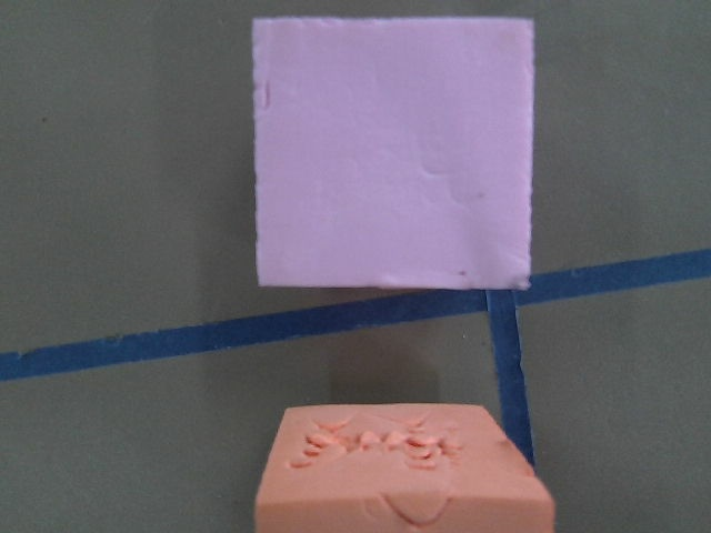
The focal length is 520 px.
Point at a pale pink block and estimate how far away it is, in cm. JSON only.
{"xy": [391, 150], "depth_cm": 11.6}
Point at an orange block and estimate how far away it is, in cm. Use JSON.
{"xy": [400, 478], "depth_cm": 11.3}
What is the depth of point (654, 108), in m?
0.173
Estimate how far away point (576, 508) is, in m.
0.184
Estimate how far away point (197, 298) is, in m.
0.176
